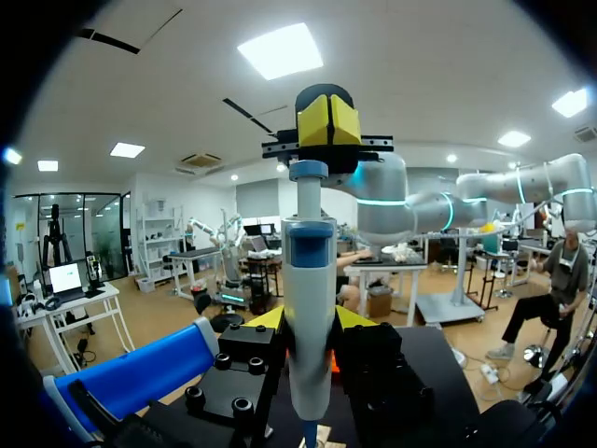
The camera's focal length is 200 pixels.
### Quick sanity check: pixel (314, 348) more than 0.7 feet out from the camera? Answer yes or no.
no

### What is the distance between pixel (314, 348) and pixel (242, 155), measured point to point?
I'd say 13.8 feet.

### what is distance of pixel (454, 132) to the camera
Maybe 7.8 feet.

### Can you tell how far pixel (280, 94) is from the camera?
About 6.0 feet.

### Along the viewing direction, how far away is pixel (241, 192)?
Pixel (241, 192) sits about 20.4 feet away.

### If you stretched a string from pixel (382, 96) straight to pixel (454, 132), how long would it be?
Straight line: 5.6 feet.

### Verify: pixel (256, 123) has smaller depth from the camera than pixel (242, 155). Answer yes or no.
yes

